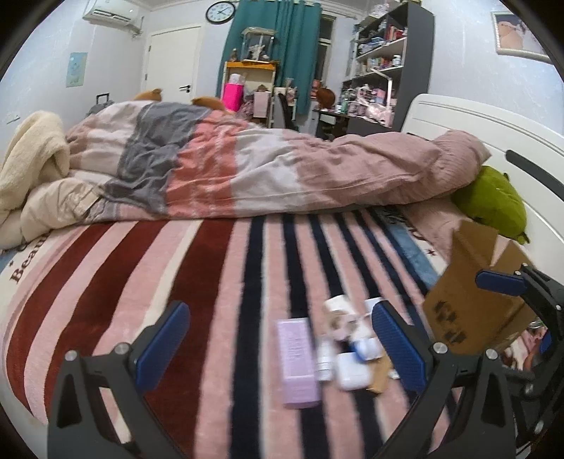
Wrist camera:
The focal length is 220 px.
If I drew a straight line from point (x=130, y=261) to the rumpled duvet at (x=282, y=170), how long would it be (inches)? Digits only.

14.9

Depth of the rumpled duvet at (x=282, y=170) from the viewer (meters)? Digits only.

0.491

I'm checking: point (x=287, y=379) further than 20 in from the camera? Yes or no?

no

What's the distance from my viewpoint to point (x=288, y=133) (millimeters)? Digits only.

669

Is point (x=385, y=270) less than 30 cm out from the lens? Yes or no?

no

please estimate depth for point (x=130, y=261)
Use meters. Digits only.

0.309

